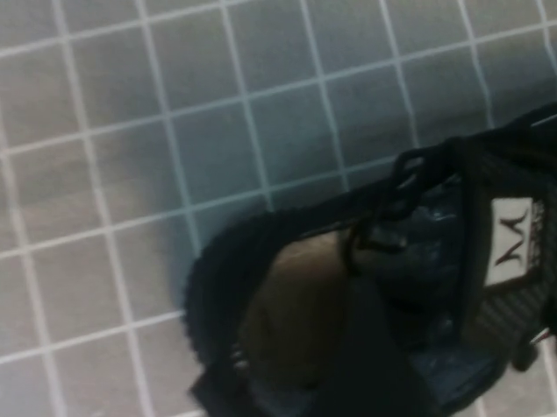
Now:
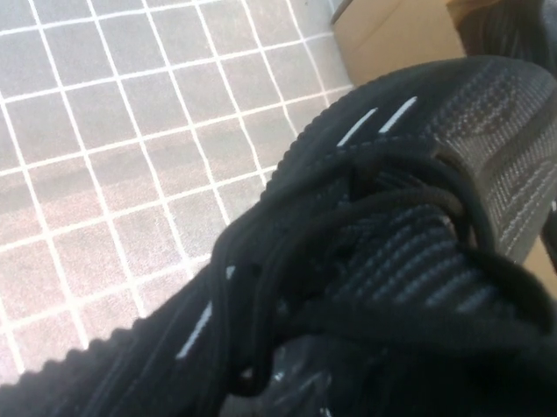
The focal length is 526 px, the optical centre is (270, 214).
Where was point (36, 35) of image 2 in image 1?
out of view
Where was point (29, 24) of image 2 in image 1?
out of view
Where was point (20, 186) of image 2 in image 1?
[160, 135]
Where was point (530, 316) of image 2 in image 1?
on the gripper
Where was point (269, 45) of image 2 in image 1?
out of view
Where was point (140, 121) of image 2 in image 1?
[325, 44]
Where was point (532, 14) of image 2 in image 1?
out of view
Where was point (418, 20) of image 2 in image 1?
out of view
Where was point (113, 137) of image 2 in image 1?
[285, 69]
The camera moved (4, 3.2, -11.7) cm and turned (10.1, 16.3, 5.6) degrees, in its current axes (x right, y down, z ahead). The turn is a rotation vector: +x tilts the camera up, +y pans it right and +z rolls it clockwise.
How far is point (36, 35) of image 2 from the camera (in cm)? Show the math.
In image 1: out of view, so can't triangulate
Depth by eye ≈ 37.2 cm
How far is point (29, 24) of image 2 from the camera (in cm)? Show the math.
In image 1: out of view, so can't triangulate
Depth by eye ≈ 37.2 cm
